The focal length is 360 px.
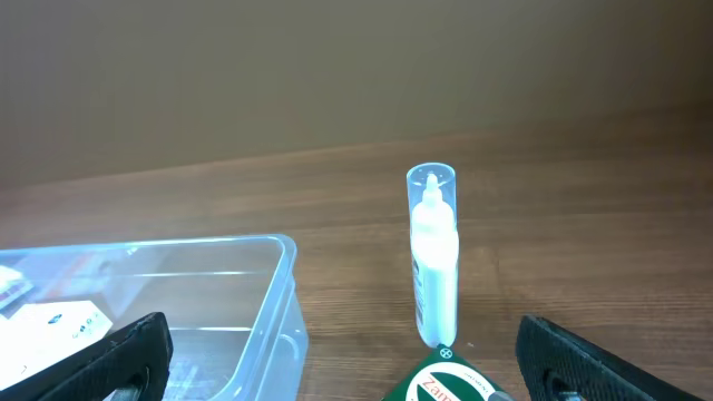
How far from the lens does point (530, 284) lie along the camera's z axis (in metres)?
0.31

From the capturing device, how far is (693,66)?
0.51 metres

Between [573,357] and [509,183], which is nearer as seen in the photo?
[573,357]

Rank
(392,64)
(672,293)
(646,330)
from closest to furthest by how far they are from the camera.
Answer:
(646,330)
(672,293)
(392,64)

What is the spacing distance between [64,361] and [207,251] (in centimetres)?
22.0

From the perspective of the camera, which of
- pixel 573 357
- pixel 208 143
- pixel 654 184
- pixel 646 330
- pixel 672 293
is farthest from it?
pixel 208 143

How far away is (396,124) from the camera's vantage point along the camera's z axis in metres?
0.59

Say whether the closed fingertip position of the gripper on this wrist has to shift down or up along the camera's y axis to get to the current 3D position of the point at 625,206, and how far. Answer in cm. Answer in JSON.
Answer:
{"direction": "up", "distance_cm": 2.7}

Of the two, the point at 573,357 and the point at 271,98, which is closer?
the point at 573,357

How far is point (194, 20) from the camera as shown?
525 mm

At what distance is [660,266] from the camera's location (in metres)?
0.30

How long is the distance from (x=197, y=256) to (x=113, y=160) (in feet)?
1.71

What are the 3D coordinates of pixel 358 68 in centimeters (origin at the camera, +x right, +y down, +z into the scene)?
(0.8, -19.7, 54.4)

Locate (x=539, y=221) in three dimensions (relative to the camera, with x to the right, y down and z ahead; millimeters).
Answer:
(195, 23, 376)

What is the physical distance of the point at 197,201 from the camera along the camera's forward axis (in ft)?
1.78

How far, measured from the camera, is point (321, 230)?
42.9 centimetres

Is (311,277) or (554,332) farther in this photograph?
(311,277)

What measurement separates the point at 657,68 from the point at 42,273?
0.78 m

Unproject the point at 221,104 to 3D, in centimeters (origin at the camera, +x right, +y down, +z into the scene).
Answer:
(-21.7, -15.7, 59.3)

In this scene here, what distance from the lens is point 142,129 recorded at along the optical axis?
629 millimetres

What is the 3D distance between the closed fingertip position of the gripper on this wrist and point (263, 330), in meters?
0.11

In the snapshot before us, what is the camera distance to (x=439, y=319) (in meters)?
0.25

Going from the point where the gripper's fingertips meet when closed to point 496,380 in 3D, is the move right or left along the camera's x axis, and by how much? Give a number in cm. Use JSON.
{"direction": "right", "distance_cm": 9.8}

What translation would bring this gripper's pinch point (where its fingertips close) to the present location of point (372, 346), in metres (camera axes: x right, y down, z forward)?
(0.016, 0.082, 0.190)

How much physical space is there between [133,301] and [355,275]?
0.21m

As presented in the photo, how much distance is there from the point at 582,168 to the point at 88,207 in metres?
0.73

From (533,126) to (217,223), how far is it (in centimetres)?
48.7
